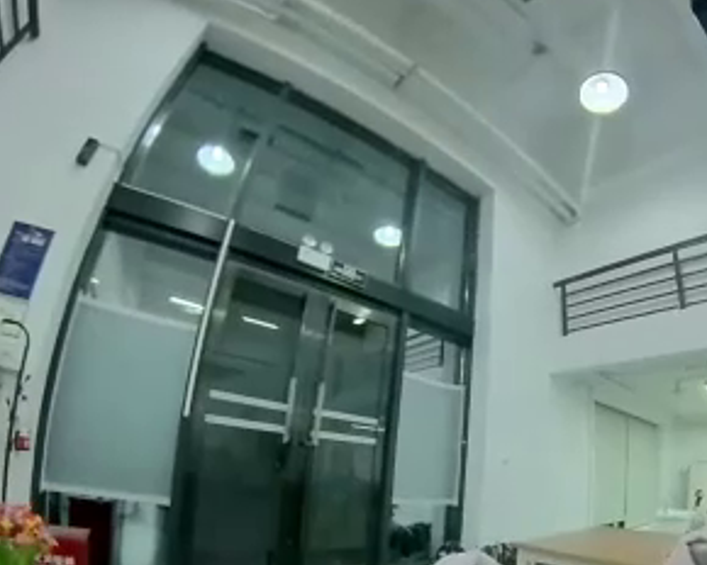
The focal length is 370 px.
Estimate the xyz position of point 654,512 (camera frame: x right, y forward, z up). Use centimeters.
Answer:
(556.3, 445.2, -406.4)

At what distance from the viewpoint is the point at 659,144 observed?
12.323ft

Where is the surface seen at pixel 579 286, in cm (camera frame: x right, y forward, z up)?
(280.5, 417.6, 8.3)

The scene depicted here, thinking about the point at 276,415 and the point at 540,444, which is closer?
the point at 276,415

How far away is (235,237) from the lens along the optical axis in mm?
2965

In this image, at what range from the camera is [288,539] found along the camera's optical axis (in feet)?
7.63

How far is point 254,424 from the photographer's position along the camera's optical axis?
8.441 ft

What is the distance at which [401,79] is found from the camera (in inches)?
150.06

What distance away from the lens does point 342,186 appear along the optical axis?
3827 millimetres

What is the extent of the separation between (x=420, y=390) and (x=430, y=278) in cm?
125.3

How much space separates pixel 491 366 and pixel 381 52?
3304mm

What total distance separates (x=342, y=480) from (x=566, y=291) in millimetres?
3651

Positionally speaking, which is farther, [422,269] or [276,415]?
[422,269]

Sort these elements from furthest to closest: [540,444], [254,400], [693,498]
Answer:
[693,498] → [540,444] → [254,400]

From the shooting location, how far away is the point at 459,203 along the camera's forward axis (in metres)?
4.63

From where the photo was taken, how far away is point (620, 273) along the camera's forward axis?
3.73m

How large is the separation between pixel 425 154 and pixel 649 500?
6950 mm

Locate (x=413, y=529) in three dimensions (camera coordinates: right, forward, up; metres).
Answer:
(0.470, 2.858, -2.257)

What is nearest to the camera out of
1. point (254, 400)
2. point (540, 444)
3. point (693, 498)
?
point (254, 400)

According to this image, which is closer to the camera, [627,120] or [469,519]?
[469,519]

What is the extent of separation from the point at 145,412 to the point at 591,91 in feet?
16.03

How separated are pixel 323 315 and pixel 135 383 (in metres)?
1.49

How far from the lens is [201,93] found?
11.318ft
